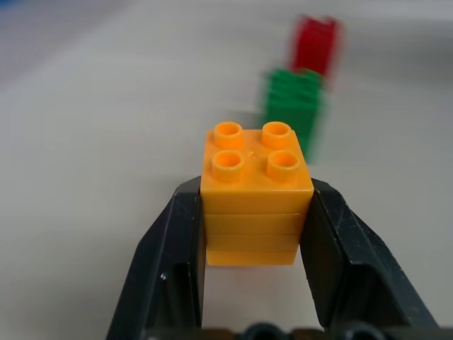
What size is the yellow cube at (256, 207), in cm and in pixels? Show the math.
Real size ≈ 4.7 cm
Edges: (256, 129), (256, 265)
Apparent size = 265 − 129 = 136 px
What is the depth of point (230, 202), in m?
0.080
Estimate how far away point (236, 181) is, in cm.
7.9
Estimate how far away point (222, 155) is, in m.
0.082
